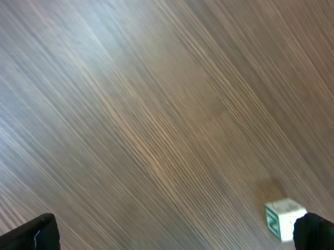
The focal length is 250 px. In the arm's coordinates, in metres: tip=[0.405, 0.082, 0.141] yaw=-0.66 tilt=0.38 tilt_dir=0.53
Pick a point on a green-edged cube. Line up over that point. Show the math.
Green-edged cube: pixel (284, 217)
Where the gripper would land: (157, 156)
Error right in the image ≈ 0.123 m
Error up in the image ≈ -0.058 m
Image right, in the arm's axes = (cos(yaw), sin(yaw)) = (cos(-0.66), sin(-0.66)) = (0.790, -0.613)
Image up, in the arm's axes = (-sin(yaw), cos(yaw)) = (0.613, 0.790)
Move = error right × image right + error up × image up = 0.123 × (0.790, -0.613) + (-0.058) × (0.613, 0.790) = (0.062, -0.121) m
Goal = tip + move = (0.405, 0.082) + (0.062, -0.121) = (0.467, -0.039) m
Distance to move = √(0.062² + (-0.121)²) = 0.136 m
Lined up before moving (within 0.02 m)? 0.136 ≥ 0.02, so no
